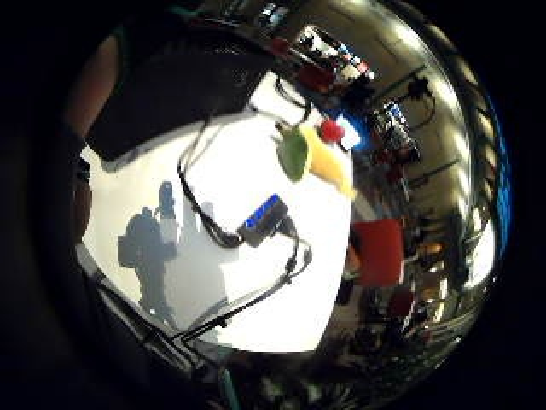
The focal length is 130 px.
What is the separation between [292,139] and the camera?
0.24 metres

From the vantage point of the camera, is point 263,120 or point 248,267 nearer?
point 248,267

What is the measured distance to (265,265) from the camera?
194 millimetres

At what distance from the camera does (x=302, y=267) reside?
8.44 inches

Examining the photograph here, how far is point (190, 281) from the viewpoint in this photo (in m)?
0.13

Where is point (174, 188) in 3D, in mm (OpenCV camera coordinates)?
(-146, -12, 154)

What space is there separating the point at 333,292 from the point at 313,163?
11.77 inches

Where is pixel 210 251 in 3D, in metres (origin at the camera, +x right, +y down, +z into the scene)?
(-0.092, 0.076, 0.158)

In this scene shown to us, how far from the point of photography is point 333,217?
0.30m

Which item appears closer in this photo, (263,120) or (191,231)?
(191,231)

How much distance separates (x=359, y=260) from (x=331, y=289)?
0.48 meters

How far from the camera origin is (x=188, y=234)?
0.486 feet

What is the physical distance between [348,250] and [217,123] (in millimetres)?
743

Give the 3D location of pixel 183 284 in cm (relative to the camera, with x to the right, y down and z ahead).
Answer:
(-12.4, 11.5, 12.3)

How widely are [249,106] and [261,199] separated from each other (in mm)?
238

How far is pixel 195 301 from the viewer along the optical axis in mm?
124

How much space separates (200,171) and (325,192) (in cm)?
27.9

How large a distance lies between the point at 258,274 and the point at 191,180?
178mm

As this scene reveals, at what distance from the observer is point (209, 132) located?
8.11 inches

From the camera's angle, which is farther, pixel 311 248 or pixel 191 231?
pixel 311 248

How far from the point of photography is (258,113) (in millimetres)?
283
